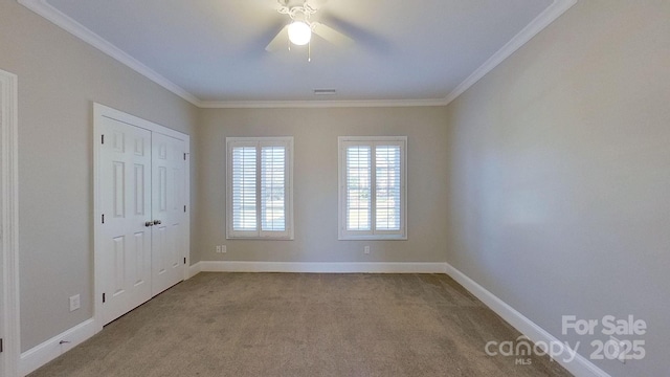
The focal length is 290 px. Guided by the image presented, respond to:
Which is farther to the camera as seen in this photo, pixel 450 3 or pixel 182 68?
pixel 182 68

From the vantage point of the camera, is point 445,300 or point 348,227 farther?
point 348,227

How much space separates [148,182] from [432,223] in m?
4.02

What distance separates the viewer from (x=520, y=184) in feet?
8.88

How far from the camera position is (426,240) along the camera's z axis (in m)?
4.59

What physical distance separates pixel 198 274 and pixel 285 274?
1.35m

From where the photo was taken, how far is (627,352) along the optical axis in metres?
1.71

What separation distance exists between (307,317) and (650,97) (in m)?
3.10

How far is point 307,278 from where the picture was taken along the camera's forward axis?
4316 mm

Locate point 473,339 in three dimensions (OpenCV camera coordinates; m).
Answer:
(1.24, 1.35, 2.57)

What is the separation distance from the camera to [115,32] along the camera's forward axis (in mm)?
2570

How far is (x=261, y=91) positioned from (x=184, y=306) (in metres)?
2.93

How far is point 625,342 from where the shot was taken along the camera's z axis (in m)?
1.72

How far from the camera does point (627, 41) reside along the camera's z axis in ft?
5.54

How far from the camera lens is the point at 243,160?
461 cm

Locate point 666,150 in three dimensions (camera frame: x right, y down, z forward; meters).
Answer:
(1.72, -0.20, 1.49)

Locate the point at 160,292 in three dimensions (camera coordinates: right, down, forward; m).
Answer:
(-2.24, 1.34, 3.68)

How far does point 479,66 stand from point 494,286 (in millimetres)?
2479

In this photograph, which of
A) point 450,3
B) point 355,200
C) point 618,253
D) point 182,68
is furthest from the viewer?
point 355,200

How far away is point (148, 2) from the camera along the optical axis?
2137 mm

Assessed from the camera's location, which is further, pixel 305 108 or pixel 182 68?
pixel 305 108

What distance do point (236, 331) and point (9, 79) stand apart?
2597 millimetres

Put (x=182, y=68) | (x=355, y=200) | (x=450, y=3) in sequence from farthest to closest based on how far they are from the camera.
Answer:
(x=355, y=200), (x=182, y=68), (x=450, y=3)
